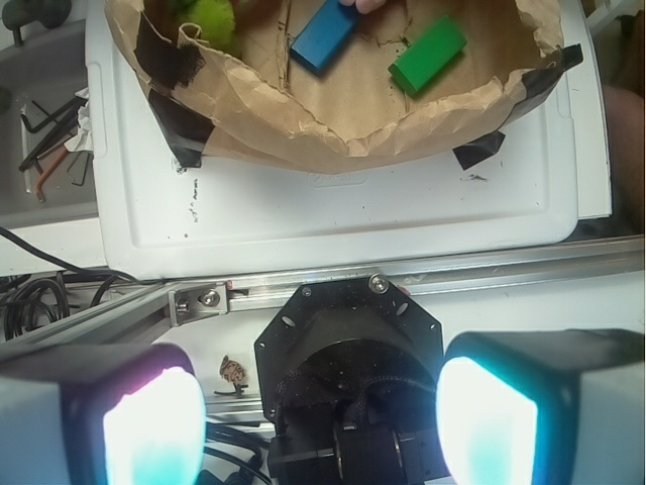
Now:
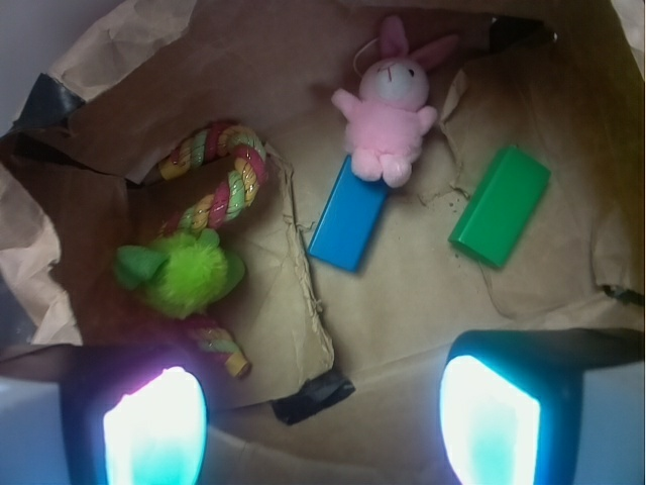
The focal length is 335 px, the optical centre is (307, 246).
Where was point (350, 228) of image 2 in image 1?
[324, 38]
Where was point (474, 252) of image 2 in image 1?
[402, 76]
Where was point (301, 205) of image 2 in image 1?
[293, 20]
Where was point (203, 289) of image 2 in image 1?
[216, 30]
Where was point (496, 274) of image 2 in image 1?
[413, 103]
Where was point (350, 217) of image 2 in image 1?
[326, 30]
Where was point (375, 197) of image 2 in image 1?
[347, 22]
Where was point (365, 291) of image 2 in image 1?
[323, 93]
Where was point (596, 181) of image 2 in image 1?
[495, 58]
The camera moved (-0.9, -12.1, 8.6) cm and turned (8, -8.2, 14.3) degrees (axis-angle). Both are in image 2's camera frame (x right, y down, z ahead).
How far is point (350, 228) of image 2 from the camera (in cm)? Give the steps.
In image 1: (324, 38)
Lens distortion: too large to triangulate
Depth by eye ≈ 18.9 cm
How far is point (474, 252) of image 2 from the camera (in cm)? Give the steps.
In image 1: (402, 76)
Lens distortion: small
Without the rotation = (402, 76) rotated by (-8, 8.2, -14.3) degrees = (409, 102)
Parallax in y = 102 - 252 = -150 px
Pixels from centre = 102 - 246 = -144 px
Depth = (focal length · move down - pixels from centre · move ahead) / parallax = (335 · (-12.1) - (-144) · 8.6) / (-150) = (-4053.5 - (-1238.4)) / (-150) = -2815.1 / (-150) = 18.8 cm
